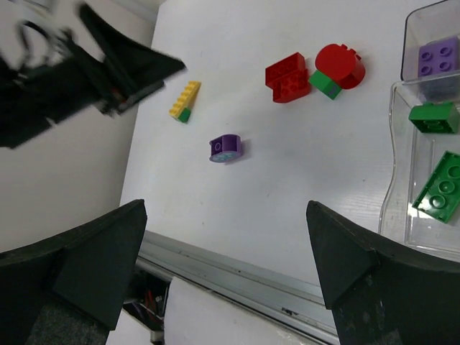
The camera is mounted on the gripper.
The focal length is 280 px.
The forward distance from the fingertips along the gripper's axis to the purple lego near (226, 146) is 25.1 cm.
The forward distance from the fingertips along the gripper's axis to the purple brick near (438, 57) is 19.1 cm.
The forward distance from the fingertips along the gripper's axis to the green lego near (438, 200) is 7.0 cm.
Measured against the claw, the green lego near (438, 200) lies right.
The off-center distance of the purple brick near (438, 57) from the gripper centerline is 21.0 cm right.
